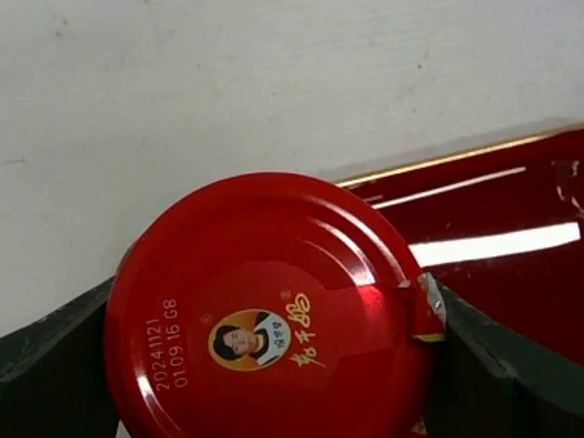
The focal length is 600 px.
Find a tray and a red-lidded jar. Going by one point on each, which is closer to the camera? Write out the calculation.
Tray: pixel (564, 232), depth ≈ 26.6 cm
Red-lidded jar: pixel (269, 371), depth ≈ 11.5 cm
Depths: 11.5 < 26.6
Answer: red-lidded jar
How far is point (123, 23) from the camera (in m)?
0.28
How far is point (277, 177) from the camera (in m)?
0.12
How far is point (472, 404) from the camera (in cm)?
9.9
